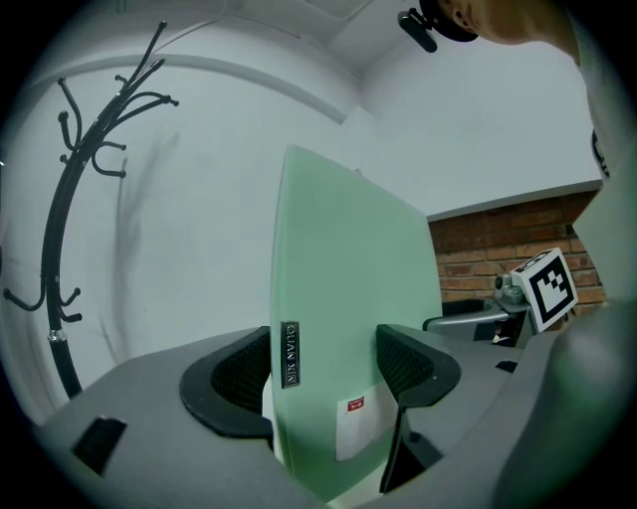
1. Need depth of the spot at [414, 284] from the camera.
14.4 cm
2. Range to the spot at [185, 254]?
36.3 cm
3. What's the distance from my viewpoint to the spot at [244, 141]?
48.1 cm
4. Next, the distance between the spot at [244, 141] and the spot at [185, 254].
47.6 cm
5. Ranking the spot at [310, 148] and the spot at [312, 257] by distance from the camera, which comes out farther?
the spot at [310, 148]
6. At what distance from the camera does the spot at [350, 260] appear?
11.5 cm
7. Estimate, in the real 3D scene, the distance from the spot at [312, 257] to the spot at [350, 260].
3.2 cm
